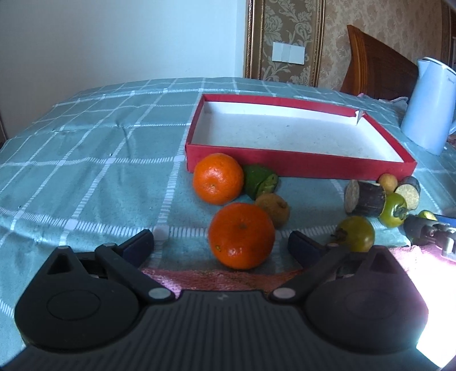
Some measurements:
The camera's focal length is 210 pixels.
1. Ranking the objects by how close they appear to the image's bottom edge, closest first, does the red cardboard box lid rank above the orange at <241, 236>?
No.
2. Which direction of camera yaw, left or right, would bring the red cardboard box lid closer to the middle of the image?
Right.
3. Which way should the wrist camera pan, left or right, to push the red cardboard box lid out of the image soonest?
Left.
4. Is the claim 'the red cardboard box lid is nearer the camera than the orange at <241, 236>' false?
Yes.
